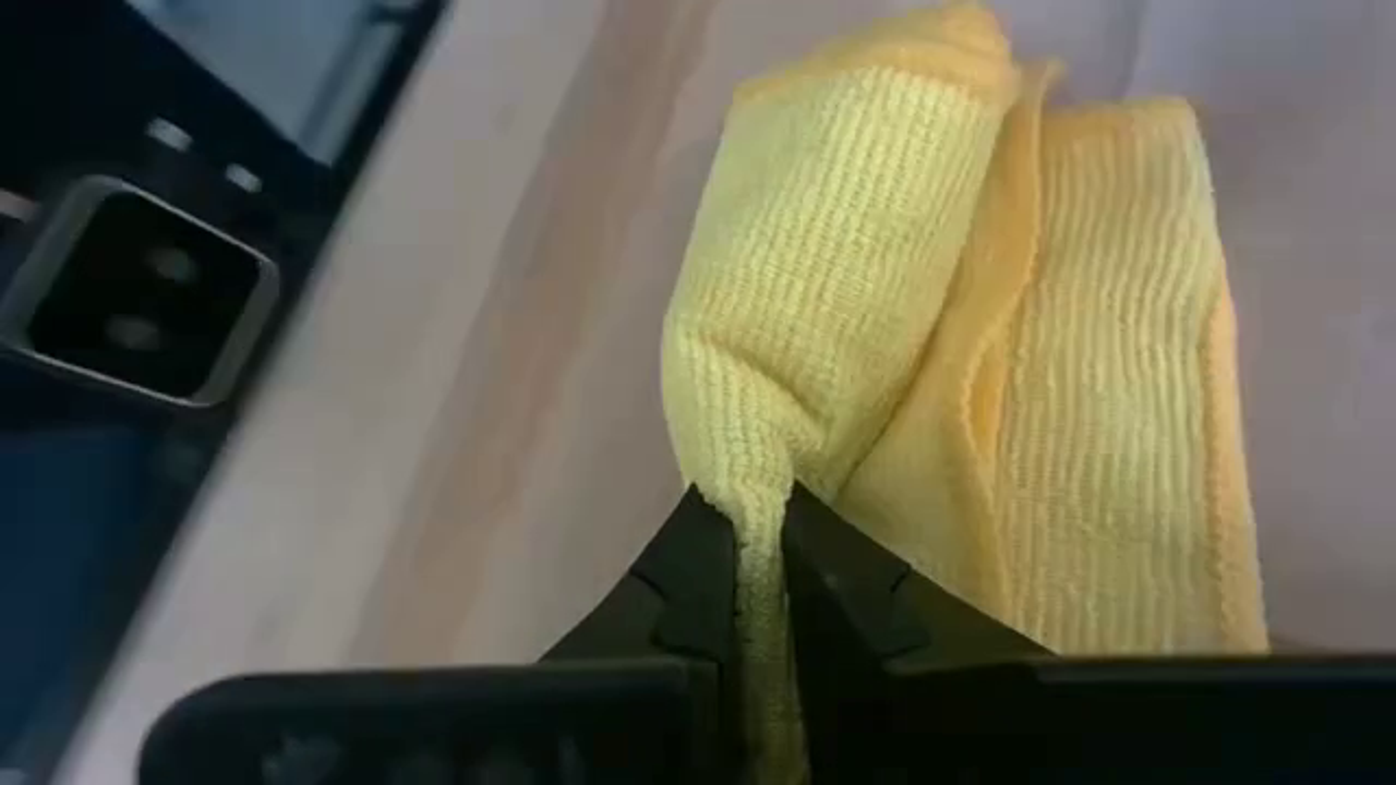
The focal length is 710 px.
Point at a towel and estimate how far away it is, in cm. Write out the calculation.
Position in the image: (952, 325)
Opposite edges: (672, 442), (1228, 302)
Span in the image = sqrt((1228 - 672)**2 + (442 - 302)**2) = 573 px
Physical span ~ 7.9 cm
Distance from the camera = focal length * physical span / span in the image = 710 * 7.9 / 573 = 9.8 cm
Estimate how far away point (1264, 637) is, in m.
0.084
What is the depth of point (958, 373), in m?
0.102
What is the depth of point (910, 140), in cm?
9.9
